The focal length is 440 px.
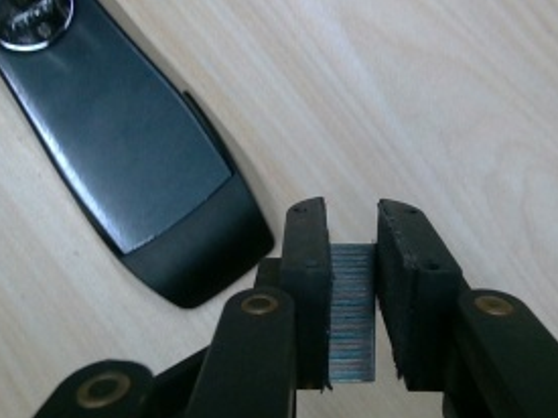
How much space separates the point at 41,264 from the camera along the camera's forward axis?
0.510ft

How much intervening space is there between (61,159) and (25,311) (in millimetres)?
54

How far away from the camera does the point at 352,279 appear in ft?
0.321

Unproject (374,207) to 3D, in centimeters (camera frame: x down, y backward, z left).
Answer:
(0.0, -15.2, -3.4)

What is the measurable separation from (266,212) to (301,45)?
0.203 feet

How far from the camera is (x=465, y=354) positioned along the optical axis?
64 millimetres

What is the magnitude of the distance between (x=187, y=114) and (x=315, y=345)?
9.3 cm

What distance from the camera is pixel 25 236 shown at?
15.7 cm

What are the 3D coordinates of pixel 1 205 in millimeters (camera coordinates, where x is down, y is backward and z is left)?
(-1, -159, 95)

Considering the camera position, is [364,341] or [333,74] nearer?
[364,341]

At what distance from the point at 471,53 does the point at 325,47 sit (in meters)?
0.054

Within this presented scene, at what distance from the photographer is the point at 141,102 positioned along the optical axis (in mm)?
144

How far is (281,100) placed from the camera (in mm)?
157

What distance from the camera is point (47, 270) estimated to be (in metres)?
0.155

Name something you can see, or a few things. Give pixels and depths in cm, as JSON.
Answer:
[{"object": "stapler", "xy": [128, 169], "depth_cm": 14.2}]

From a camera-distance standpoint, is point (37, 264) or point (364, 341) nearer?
point (364, 341)

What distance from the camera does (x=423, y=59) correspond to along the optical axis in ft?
0.513
